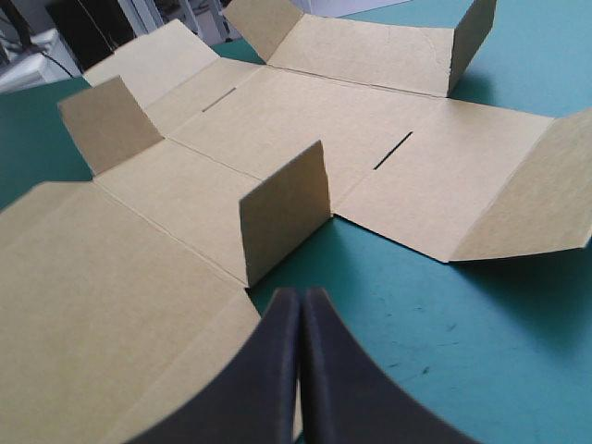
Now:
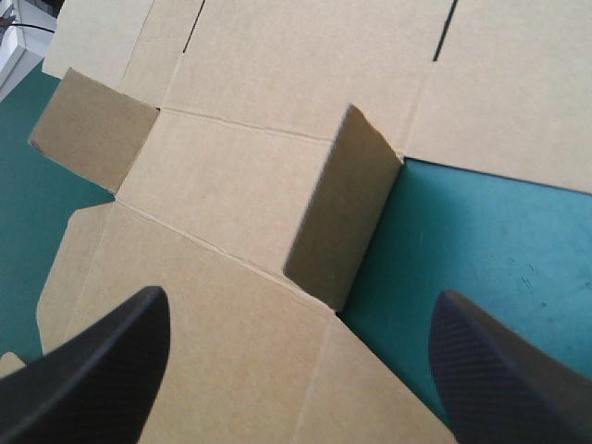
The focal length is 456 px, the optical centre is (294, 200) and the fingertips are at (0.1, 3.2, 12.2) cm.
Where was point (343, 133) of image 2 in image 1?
[304, 155]
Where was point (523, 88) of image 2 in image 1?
[420, 198]
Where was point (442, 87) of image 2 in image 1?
[373, 183]
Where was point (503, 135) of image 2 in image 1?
[400, 218]
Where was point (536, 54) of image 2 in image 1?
[434, 183]
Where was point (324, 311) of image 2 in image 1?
[236, 285]
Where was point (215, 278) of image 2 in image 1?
[155, 251]
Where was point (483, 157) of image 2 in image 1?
[383, 226]
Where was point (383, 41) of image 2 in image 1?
[347, 150]
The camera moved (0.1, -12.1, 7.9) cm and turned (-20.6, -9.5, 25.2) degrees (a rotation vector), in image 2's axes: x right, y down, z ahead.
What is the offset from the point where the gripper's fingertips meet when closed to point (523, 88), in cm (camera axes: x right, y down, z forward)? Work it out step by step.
Match in image 1: (420, 198)
Lens distortion: small
With the camera's turn undone = (420, 198) rotated by (20.6, 9.5, -25.2) degrees = (466, -57)
Parallax in y = -57 - 88 = -145 px
Pixels from centre = -57 - 200 = -257 px
Depth = (focal length * move down - pixels from centre * move ahead) / parallax = (456 * (-12.1) - (-257) * 7.9) / (-145) = (-5517.6 - (-2030.3)) / (-145) = -3487.3 / (-145) = 24.1 cm
Right of the camera: about 11.9 cm
Down from the camera: about -5.9 cm
From the fingertips = (right, down, depth) - fingertips = (11.9, -5.9, 24.1) - (0.1, 3.2, 12.2) = (11.8, -9.1, 11.9) cm
If I closed now, would that point be between the fingertips? no
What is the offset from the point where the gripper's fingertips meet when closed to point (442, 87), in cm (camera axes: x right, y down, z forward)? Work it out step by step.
Match in image 1: (373, 183)
Lens distortion: small
With the camera's turn undone = (373, 183) rotated by (20.6, 9.5, -25.2) degrees = (408, -47)
Parallax in y = -47 - 87 = -134 px
Pixels from centre = -47 - 200 = -247 px
Depth = (focal length * move down - pixels from centre * move ahead) / parallax = (456 * (-12.1) - (-247) * 7.9) / (-134) = (-5517.6 - (-1951.3)) / (-134) = -3566.3 / (-134) = 26.6 cm
Right of the camera = (x - centre x) * depth / focal length = (442 - 294) * 26.6 / 456 = 8.6 cm
Down from the camera = (y - centre y) * depth / focal length = (87 - 200) * 26.6 / 456 = -6.6 cm
From the fingertips = (right, down, depth) - fingertips = (8.6, -6.6, 26.6) - (0.1, 3.2, 12.2) = (8.5, -9.8, 14.4) cm
If I closed now, would that point be between the fingertips? no
